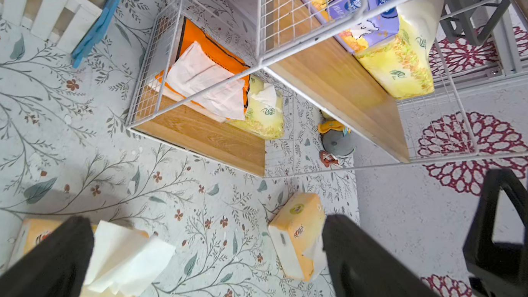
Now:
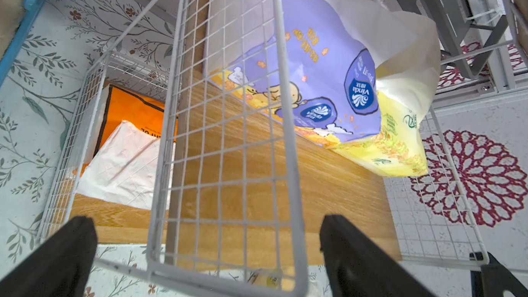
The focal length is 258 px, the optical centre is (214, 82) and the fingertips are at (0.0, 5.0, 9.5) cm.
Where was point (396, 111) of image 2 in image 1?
[410, 31]
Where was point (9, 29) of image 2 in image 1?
out of view
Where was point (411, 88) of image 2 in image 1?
[422, 14]
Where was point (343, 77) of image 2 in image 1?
out of view
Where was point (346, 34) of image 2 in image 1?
out of view
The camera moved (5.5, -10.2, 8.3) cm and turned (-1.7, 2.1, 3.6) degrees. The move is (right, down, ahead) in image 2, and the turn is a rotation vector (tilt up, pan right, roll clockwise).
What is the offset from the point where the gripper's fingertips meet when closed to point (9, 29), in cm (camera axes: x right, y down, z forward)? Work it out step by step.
In image 1: out of view, so can't triangulate
Estimated depth ≈ 24.4 cm
Right of the camera ≈ -19.3 cm
Down from the camera ≈ -4.8 cm
From the fingertips = (right, down, depth) - fingertips = (-19.3, -4.8, 24.4) - (0.0, 5.0, 9.5) = (-19.3, -9.8, 14.9) cm
If I closed now, would that point be between the fingertips? no
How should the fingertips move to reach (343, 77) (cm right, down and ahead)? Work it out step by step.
In image 1: out of view, so can't triangulate
Estimated depth ≈ 17.1 cm
Right of the camera = (x - centre x) × depth / focal length = (343 - 214) × 17.1 / 258 = 8.6 cm
Down from the camera = (y - centre y) × depth / focal length = (77 - 82) × 17.1 / 258 = -0.3 cm
From the fingertips = (right, down, depth) - fingertips = (8.6, -0.3, 17.1) - (0.0, 5.0, 9.5) = (8.6, -5.3, 7.6) cm
If I closed now, would that point be between the fingertips? no
